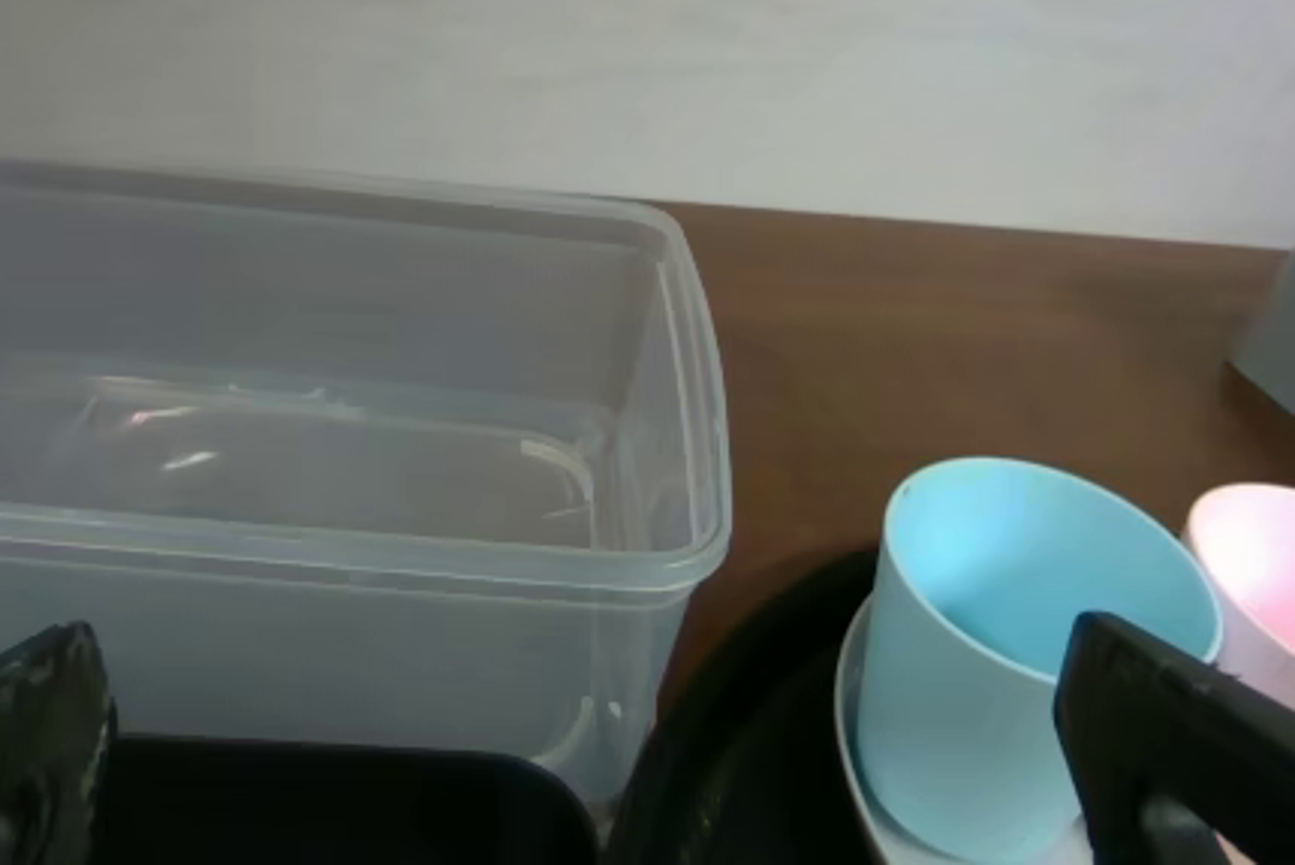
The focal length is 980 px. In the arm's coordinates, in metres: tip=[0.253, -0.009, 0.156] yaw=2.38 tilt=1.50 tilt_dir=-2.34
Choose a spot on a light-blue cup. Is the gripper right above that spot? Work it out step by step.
Light-blue cup: at (1022, 550)
Where the gripper would land: below the picture
Error right in the picture ≈ 0.128 m
Error up in the picture ≈ 0.135 m
Picture right, in the arm's axes = (cos(yaw), sin(yaw)) = (cos(2.38), sin(2.38)) = (-0.724, 0.690)
Picture up, in the arm's axes = (-sin(yaw), cos(yaw)) = (-0.690, -0.724)
Move = error right * picture right + error up * picture up = 0.128 * (-0.724, 0.690) + 0.135 * (-0.690, -0.724) = (-0.186, -0.009) m
Goal = tip + move = (0.253, -0.009) + (-0.186, -0.009) = (0.067, -0.018) m
Distance to move = sqrt((-0.186)^2 + (-0.009)^2) = 0.186 m
Lined up (within 0.02 m)? 0.186 >= 0.02, so no
